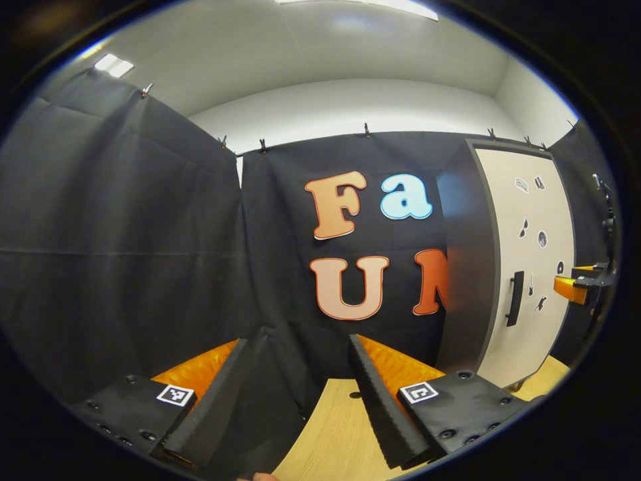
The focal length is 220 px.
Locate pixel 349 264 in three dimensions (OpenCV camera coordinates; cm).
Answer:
(12.9, 11.7, 92.5)

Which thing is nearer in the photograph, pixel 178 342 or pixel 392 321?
pixel 178 342

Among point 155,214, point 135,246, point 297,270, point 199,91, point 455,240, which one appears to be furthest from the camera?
point 199,91

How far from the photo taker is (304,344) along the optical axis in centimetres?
93.9

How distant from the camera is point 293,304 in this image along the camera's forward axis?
961 mm

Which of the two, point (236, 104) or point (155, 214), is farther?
point (236, 104)

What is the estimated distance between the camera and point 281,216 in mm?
1036

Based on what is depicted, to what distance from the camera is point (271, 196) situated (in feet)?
3.46

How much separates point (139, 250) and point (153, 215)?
0.428 feet

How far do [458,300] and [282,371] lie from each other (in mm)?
868

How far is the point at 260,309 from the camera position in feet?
3.00

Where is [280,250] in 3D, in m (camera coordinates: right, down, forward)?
(-0.191, 0.056, 0.997)

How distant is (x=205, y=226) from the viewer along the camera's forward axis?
2.299ft

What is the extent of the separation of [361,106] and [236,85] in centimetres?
126.3

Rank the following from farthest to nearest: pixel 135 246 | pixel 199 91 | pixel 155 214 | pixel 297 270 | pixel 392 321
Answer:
pixel 199 91 > pixel 297 270 > pixel 392 321 > pixel 155 214 > pixel 135 246

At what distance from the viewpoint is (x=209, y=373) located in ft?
0.28

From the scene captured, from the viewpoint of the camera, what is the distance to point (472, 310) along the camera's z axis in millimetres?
477

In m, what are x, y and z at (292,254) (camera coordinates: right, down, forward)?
(-0.133, 0.077, 0.997)

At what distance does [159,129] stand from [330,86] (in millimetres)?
1640

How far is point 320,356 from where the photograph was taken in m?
0.91

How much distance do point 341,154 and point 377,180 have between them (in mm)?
252

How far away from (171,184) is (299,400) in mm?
1378
